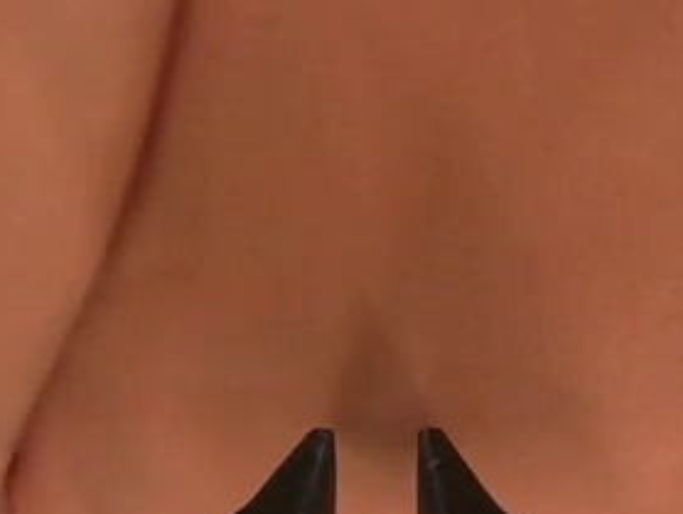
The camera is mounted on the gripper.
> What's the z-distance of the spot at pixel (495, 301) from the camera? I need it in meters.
It's 0.136 meters away.
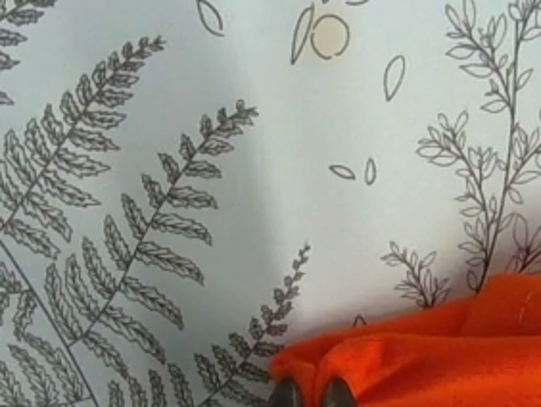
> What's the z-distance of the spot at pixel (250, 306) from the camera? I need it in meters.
It's 0.148 meters away.
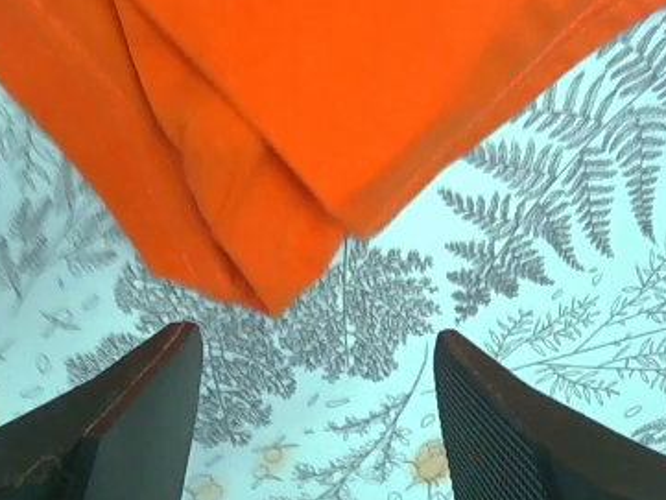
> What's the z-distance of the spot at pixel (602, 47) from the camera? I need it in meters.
It's 0.251 meters away.
